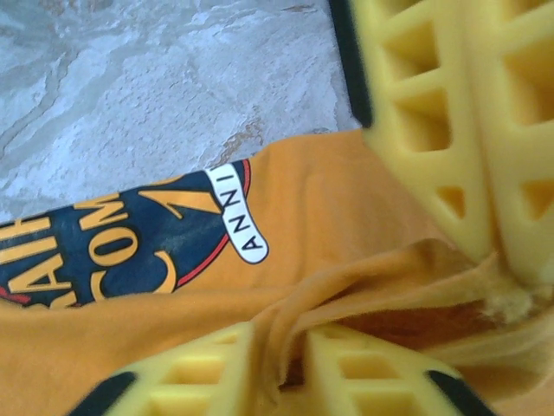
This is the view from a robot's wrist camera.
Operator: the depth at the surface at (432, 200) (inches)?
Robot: Looks like 2.4 inches.
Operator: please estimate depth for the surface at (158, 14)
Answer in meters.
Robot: That's 0.289 meters.
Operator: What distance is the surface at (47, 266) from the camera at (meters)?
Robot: It's 0.152 meters away.
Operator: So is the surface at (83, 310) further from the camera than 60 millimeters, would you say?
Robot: yes
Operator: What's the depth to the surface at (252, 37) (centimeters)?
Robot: It's 31.7 centimeters away.
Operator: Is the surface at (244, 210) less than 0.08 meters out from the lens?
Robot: no
